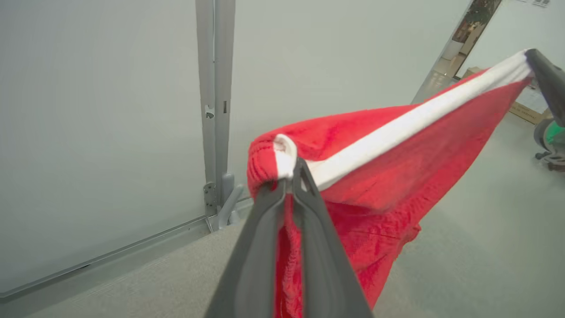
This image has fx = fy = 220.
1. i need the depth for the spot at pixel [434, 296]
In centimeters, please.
39.2
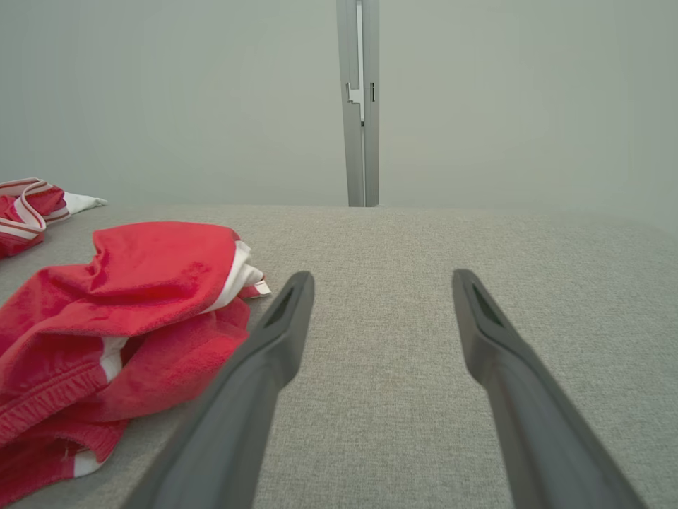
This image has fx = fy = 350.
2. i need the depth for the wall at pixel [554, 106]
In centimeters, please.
61.6
